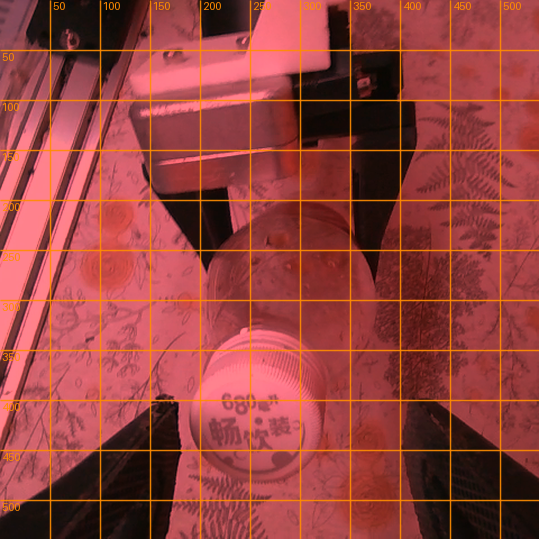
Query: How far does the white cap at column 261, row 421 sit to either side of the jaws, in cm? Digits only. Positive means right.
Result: -0.7
